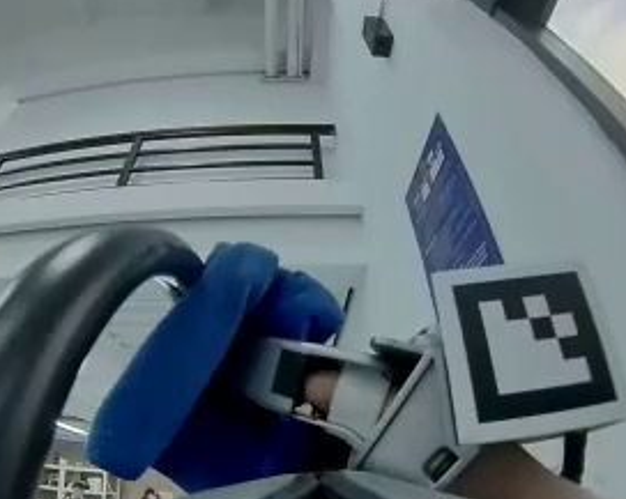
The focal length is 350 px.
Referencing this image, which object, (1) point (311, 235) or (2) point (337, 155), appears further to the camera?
(2) point (337, 155)

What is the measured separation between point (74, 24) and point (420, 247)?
398.9 centimetres

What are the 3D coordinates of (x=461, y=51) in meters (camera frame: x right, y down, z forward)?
(0.331, -0.463, 0.728)

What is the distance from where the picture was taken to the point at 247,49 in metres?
3.198

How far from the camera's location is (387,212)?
127.8 centimetres

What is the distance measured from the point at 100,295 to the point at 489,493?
0.422ft

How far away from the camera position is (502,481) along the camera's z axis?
91 mm

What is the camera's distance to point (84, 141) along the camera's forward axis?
2382 mm

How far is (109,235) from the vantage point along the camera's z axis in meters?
0.082

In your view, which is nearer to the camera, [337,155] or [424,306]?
[424,306]

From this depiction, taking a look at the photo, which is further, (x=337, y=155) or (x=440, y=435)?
(x=337, y=155)

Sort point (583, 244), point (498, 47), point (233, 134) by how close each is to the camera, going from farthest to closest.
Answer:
point (233, 134) > point (498, 47) > point (583, 244)

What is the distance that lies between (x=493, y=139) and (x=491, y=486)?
25.04 inches

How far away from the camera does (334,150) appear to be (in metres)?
2.579

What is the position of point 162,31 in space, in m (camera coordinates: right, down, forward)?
(-1.468, -2.205, 3.114)

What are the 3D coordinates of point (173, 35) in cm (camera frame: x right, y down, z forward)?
(-135.8, -215.7, 315.3)

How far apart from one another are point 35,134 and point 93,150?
965mm

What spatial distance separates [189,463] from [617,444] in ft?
1.487

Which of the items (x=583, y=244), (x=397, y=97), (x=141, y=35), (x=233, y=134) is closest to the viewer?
(x=583, y=244)

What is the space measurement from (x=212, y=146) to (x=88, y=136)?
47.65 inches

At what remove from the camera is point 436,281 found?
0.388 feet

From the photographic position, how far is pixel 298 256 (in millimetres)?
1632

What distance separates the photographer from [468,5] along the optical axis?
975 mm
